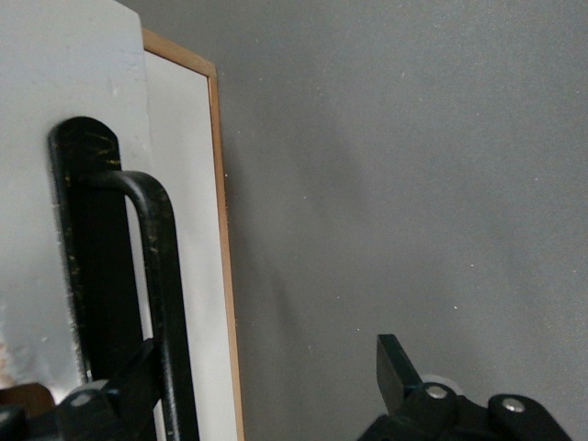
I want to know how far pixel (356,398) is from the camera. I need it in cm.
28.3 cm.

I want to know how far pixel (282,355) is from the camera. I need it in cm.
30.1 cm.

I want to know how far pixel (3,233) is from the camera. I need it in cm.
11.9 cm.

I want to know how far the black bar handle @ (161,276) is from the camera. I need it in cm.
12.0 cm.

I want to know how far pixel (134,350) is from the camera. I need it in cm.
14.9 cm.

